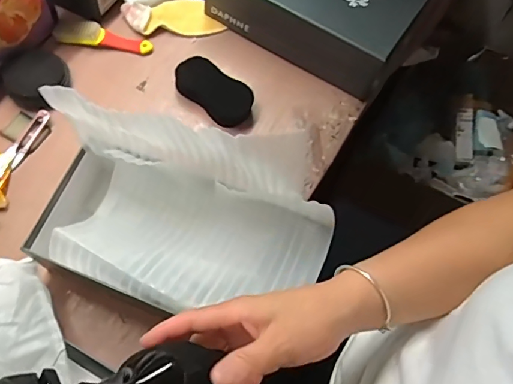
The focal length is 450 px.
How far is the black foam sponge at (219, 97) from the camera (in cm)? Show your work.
Opposite edges: (175, 68), (251, 118)
Real size ≈ 13.6 cm
Size in the image = √((251 − 175)² + (118 − 68)²) = 91 px
Depth = focal length × real size ÷ size in the image = 450 × 13.6 ÷ 91 = 67.3 cm
